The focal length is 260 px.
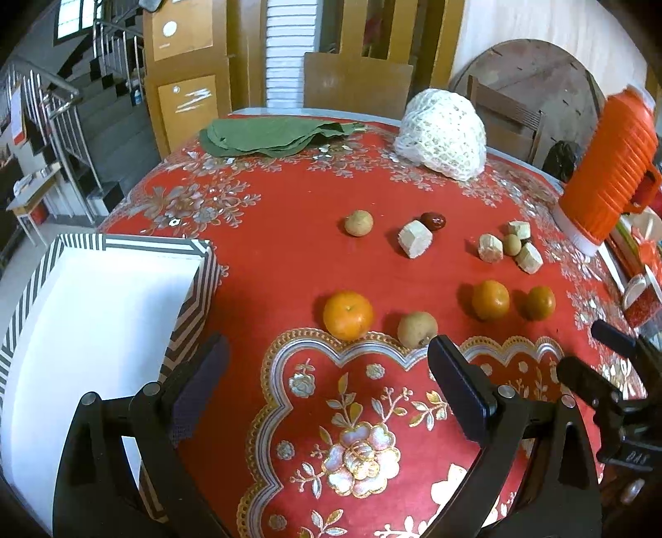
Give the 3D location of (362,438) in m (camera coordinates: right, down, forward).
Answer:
(0.020, 0.100, 0.127)

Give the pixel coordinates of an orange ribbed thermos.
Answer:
(612,169)

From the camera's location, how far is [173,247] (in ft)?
0.559

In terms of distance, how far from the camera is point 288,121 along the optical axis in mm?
341

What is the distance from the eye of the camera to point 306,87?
29.93 inches

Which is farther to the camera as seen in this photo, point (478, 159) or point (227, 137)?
point (227, 137)

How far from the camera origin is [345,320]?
15.5 centimetres

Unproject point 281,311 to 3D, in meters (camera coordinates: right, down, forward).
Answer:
(-0.034, 0.029, 0.180)

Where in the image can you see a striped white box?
[104,323]

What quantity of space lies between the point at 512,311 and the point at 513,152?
3.147 feet

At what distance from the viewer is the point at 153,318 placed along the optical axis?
15.9cm

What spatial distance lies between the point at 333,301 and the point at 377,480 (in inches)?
4.65

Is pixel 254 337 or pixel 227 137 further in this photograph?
pixel 227 137

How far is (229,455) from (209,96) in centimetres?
106.0

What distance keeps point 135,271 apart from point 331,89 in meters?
0.896

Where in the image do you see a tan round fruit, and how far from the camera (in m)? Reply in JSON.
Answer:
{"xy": [417, 329], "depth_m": 0.152}

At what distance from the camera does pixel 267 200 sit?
0.260 metres

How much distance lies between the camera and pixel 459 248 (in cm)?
23.8

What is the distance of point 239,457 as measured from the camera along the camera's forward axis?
113mm

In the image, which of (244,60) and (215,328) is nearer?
(215,328)
